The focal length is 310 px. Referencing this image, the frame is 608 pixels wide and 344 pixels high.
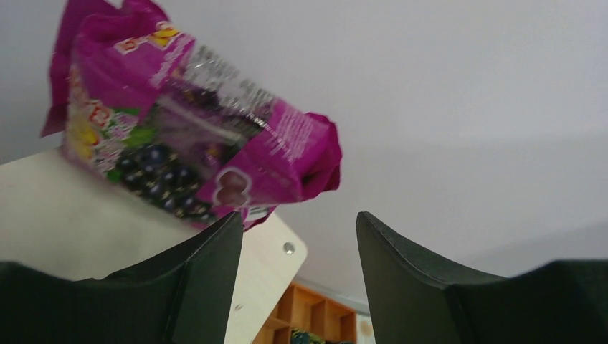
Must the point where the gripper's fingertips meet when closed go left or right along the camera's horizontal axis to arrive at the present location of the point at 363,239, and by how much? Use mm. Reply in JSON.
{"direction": "right", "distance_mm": 28}

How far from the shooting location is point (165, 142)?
0.565 ft

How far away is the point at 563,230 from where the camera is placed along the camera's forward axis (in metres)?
0.560

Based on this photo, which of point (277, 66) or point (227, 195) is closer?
point (227, 195)

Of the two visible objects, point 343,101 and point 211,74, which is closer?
point 211,74

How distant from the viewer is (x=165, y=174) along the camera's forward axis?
0.609ft

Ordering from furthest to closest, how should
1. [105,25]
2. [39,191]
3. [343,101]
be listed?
[343,101], [39,191], [105,25]

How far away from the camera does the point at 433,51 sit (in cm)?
30.8

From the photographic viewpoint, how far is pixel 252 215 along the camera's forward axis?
229mm

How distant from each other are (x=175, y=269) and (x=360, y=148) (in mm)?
342

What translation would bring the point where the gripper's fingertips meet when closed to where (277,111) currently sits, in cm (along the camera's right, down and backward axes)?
(-1.2, -5.3, -1.4)

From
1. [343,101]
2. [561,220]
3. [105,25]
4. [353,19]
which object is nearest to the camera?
[105,25]

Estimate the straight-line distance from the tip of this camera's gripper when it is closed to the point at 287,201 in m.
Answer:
0.032

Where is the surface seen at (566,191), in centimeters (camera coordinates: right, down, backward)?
(40.8, 2.5, -47.6)

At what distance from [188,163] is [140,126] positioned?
0.033 m

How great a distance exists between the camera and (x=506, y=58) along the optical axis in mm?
315

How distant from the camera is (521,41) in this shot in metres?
0.303

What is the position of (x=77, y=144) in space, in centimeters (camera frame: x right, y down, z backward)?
(-12.6, -1.7, -16.8)

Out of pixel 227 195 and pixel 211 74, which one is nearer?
pixel 211 74

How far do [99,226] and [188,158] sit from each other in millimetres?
86

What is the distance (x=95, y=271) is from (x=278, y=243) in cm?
14.3

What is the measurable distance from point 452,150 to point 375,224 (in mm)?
335

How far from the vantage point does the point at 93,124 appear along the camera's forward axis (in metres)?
0.153

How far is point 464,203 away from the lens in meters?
0.492

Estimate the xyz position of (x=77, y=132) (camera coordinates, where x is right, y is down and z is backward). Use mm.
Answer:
(-121, -23, -161)

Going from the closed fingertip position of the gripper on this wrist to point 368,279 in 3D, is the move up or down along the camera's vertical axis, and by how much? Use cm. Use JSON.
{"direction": "down", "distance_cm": 2.3}

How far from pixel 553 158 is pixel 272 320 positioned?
20.54 inches
